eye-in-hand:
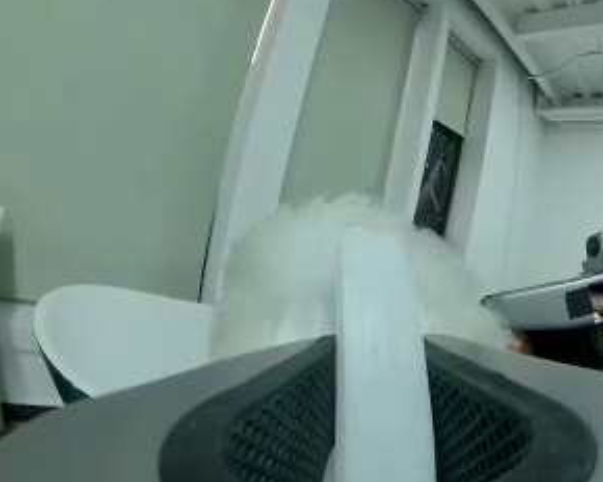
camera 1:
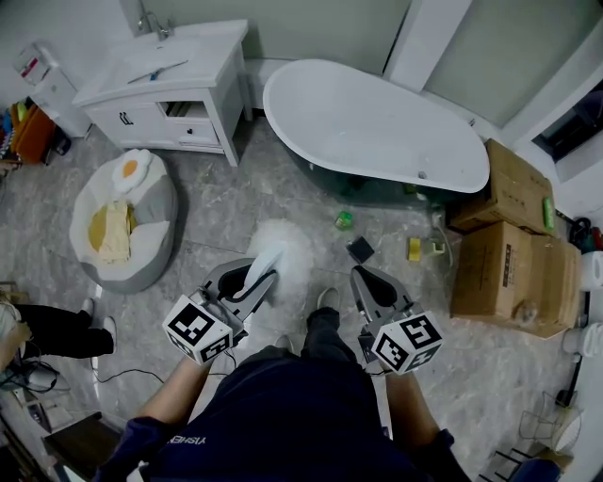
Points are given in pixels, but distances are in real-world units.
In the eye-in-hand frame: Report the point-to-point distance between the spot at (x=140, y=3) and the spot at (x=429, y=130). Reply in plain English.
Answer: In the real scene, the spot at (x=140, y=3) and the spot at (x=429, y=130) are separated by 1.6 metres, point to point.
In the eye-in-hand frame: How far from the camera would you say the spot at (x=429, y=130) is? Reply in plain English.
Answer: The camera sees the spot at (x=429, y=130) at a depth of 1.7 metres.
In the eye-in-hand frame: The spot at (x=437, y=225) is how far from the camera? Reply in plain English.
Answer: Along the camera's viewing axis, the spot at (x=437, y=225) is 2.3 metres out.
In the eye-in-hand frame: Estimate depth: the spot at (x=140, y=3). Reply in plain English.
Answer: The camera sees the spot at (x=140, y=3) at a depth of 1.0 metres.
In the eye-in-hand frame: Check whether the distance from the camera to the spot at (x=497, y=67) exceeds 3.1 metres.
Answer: no
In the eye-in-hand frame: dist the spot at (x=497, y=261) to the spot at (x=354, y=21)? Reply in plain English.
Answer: Between the spot at (x=497, y=261) and the spot at (x=354, y=21), the distance is 2.3 metres.
